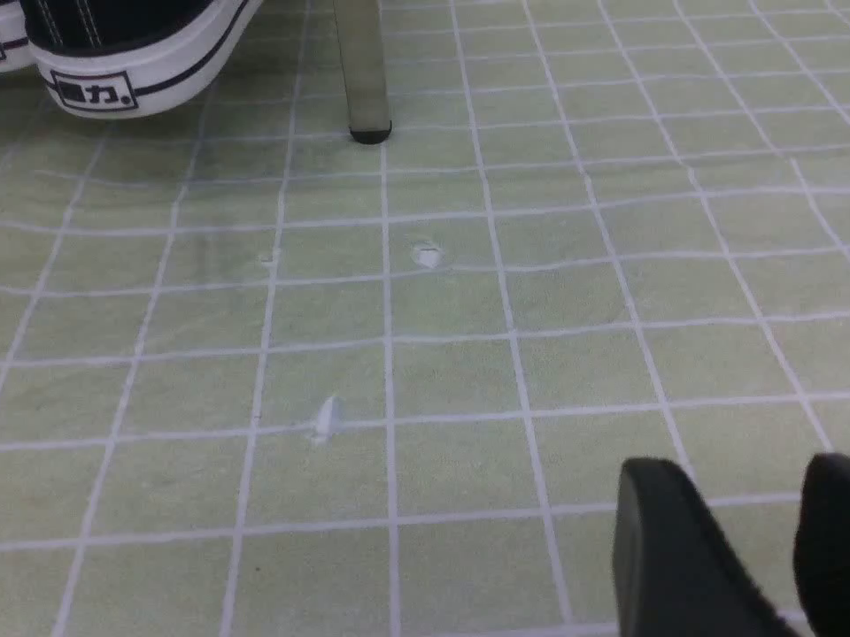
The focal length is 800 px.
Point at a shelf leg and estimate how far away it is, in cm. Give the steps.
Position in the image: (362, 79)
Edge pixels: (342, 73), (386, 69)
Span in pixels = sqrt((386 - 342)^2 + (73 - 69)^2) = 44 px
Real span: about 2.1 cm
Distance = focal length * real span / span in pixels = 800 * 2.1 / 44 = 38.2 cm
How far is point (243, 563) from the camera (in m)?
0.247
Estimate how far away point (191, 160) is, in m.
0.414
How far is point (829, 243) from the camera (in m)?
0.337
